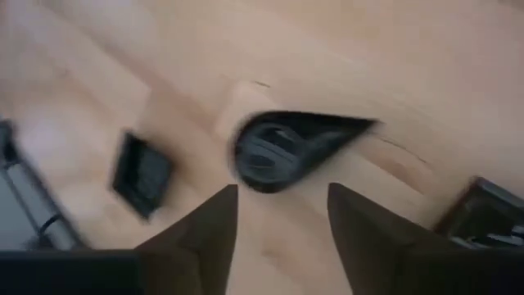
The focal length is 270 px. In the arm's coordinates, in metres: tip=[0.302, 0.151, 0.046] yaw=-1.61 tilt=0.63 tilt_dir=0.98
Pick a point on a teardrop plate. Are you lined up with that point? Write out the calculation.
Teardrop plate: pixel (286, 147)
Where the gripper would land if lowered vertically: (327, 177)
Gap right in the picture ≈ -0.013 m
Gap up in the picture ≈ 0.019 m
Picture right, in the arm's axes = (cos(yaw), sin(yaw)) = (cos(-1.61), sin(-1.61)) = (-0.039, -0.999)
Picture up, in the arm's axes = (-sin(yaw), cos(yaw)) = (0.999, -0.039)
Move = gap right · picture right + gap up · picture up = -0.013 · (-0.039, -0.999) + 0.019 · (0.999, -0.039) = (0.019, 0.012) m
Target = tip + move = (0.302, 0.151) + (0.019, 0.012) = (0.321, 0.163) m
Distance to move = √(0.019² + 0.012²) = 0.022 m
Lined up (within 0.02 m)? 0.022 ≥ 0.02, so no
